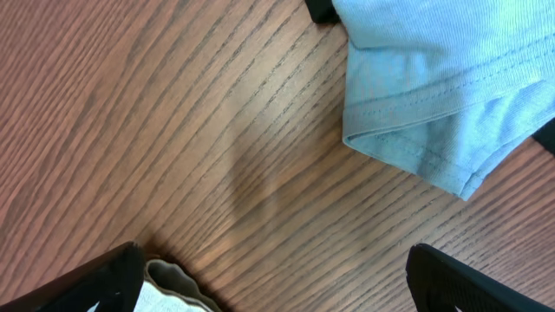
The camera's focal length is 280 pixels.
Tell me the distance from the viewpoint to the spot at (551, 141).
roughly 13.7 centimetres
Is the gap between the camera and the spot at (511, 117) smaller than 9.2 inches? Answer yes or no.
yes
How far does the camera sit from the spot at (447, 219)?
roughly 15.5 centimetres
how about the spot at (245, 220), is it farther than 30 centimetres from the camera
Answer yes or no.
no
